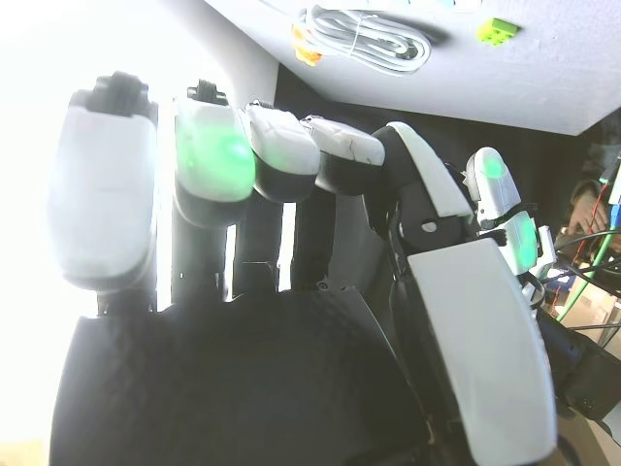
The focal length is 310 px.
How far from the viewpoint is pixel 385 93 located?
652 millimetres

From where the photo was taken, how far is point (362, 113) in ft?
2.553
